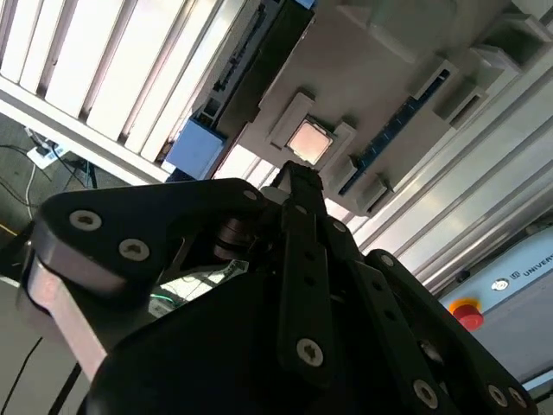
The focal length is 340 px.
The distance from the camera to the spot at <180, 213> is 9 cm.
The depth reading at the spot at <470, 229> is 38 cm.
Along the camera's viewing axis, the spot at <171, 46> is 29 cm out.
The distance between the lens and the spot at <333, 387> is 7 cm.
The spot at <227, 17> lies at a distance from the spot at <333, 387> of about 29 cm.
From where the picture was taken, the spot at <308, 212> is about 12 cm away.
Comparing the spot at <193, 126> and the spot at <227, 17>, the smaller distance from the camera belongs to the spot at <193, 126>.
